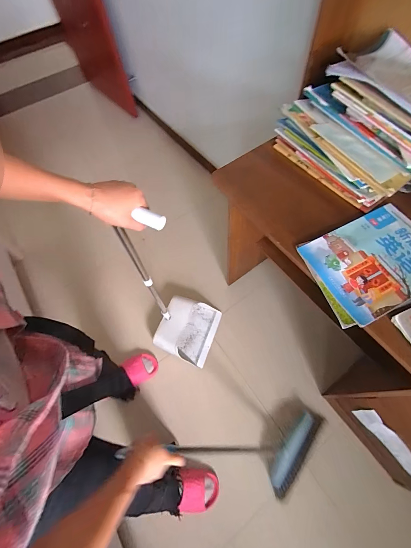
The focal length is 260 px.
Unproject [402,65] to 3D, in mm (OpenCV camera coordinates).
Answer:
(409, -436, 496)

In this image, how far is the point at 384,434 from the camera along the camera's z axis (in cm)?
77.4

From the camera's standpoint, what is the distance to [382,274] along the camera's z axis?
1.674ft

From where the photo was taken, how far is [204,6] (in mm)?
973

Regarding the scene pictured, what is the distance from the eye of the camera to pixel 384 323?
18.83 inches

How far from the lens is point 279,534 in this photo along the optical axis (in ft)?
3.056

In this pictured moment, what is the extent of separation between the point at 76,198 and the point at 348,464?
119.0 centimetres

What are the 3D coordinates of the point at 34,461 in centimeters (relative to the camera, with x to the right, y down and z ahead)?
(-14.5, 15.6, 24.0)

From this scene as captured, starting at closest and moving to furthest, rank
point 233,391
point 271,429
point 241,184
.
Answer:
point 241,184 < point 271,429 < point 233,391

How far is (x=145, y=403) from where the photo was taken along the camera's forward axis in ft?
3.671

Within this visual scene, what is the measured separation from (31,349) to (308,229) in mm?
536

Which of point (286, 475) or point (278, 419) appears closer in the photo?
point (286, 475)

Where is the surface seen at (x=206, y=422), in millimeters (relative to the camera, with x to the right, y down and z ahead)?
(3, 561, 1078)

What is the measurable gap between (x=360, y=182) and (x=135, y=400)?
1101 millimetres

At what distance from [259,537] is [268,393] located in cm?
41.2

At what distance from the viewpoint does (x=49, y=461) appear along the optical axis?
25.3 cm

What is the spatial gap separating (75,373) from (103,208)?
0.266 metres

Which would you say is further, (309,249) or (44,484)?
(309,249)

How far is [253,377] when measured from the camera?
1.091 metres

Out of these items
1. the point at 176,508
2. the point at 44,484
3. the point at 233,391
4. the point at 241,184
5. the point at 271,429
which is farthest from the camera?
the point at 233,391

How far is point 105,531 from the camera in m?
0.360

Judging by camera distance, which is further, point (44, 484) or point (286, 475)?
point (286, 475)

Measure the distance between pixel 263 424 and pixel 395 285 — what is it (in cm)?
75.2
